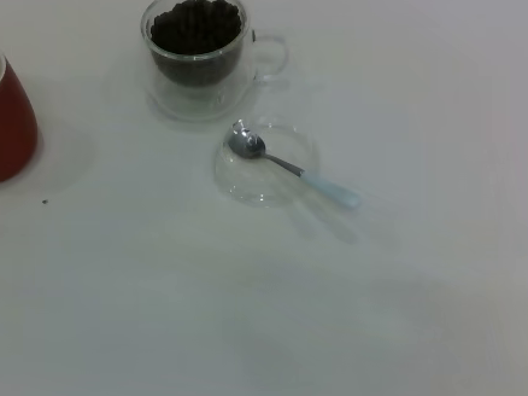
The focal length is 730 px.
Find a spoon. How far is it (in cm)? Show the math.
Location: (245, 144)
Opposite edges: (230, 132), (350, 208)
Apparent span = √((350 − 230)² + (208 − 132)²) = 142 px
Physical span ≈ 11.8 cm
Depth = focal length × physical span / apparent span = 730 × 11.8 / 142 = 60.7 cm
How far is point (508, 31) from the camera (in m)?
0.645
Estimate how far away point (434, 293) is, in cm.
51.7
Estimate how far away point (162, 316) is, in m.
0.527
